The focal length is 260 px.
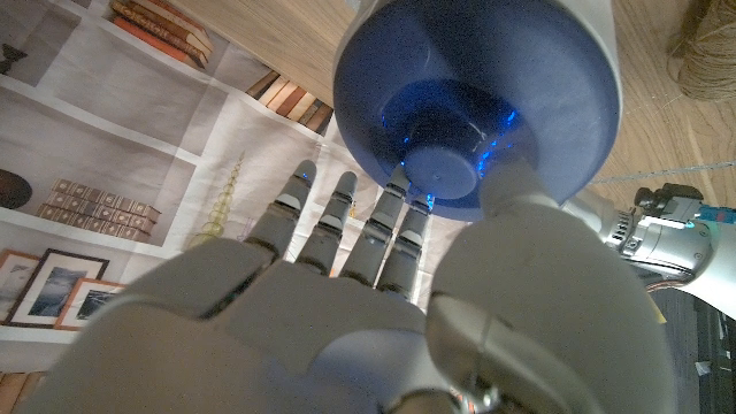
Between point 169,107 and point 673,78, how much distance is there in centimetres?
79.8

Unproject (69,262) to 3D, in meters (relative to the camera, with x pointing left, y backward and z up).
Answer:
(0.463, -0.394, -0.066)

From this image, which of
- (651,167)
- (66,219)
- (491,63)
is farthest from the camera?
(651,167)

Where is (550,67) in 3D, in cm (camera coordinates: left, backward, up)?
(-6.5, -9.4, 5.0)

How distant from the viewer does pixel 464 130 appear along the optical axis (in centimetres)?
11.5

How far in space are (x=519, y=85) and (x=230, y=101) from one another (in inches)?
22.32

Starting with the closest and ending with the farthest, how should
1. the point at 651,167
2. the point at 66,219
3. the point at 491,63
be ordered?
1. the point at 491,63
2. the point at 66,219
3. the point at 651,167

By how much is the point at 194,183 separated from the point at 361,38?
499 mm

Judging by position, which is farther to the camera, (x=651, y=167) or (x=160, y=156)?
(x=651, y=167)

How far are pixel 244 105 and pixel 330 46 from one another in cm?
21.3

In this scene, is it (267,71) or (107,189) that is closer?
(107,189)

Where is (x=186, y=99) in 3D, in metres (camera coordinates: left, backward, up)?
(0.350, -0.485, 0.203)

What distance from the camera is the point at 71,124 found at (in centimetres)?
40.9

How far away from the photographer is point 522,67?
9.6 centimetres

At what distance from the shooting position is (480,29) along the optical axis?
0.093 metres

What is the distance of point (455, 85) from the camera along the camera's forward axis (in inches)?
4.23

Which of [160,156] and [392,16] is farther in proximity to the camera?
[160,156]

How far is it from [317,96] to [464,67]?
1.867 ft

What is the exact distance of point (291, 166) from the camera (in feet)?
1.893

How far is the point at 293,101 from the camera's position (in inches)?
23.30

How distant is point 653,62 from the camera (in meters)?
0.349

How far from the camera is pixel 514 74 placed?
0.323 feet

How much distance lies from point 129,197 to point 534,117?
0.576 meters
